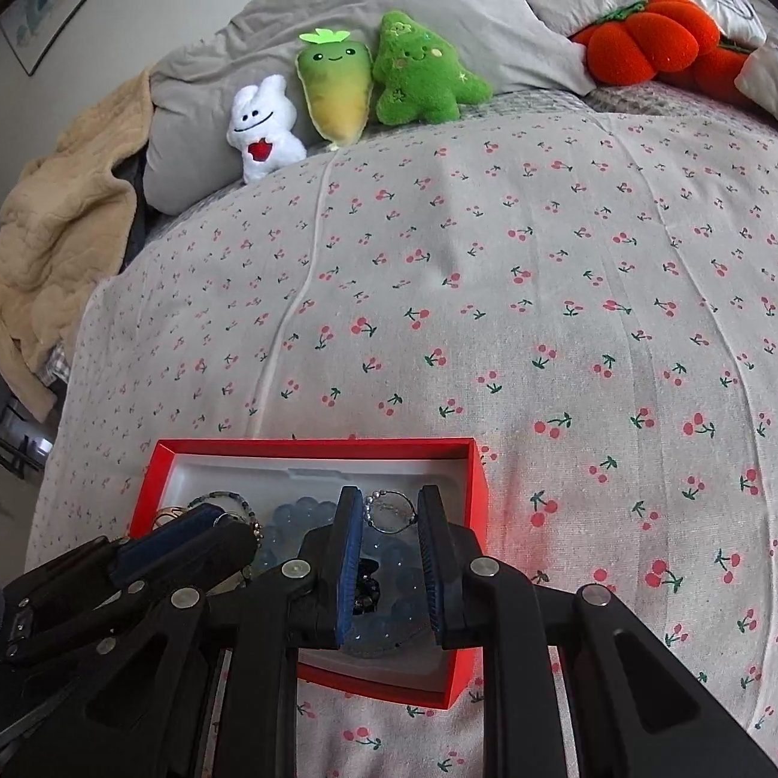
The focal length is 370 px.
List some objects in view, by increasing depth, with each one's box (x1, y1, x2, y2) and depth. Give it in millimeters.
red box: [129, 438, 488, 709], 176 mm
white plush toy: [227, 75, 306, 184], 415 mm

